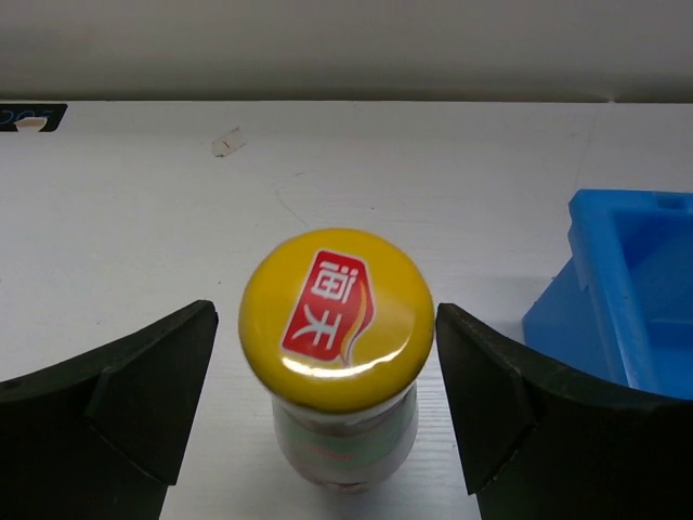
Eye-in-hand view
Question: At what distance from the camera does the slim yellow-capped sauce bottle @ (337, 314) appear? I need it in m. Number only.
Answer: 0.07

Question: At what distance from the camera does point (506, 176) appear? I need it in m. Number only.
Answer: 0.32

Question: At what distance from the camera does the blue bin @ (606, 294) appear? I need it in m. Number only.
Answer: 0.15

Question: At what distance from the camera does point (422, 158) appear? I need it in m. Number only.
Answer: 0.33

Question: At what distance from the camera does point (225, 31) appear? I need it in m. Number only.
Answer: 0.34

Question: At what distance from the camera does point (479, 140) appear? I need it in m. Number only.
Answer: 0.34

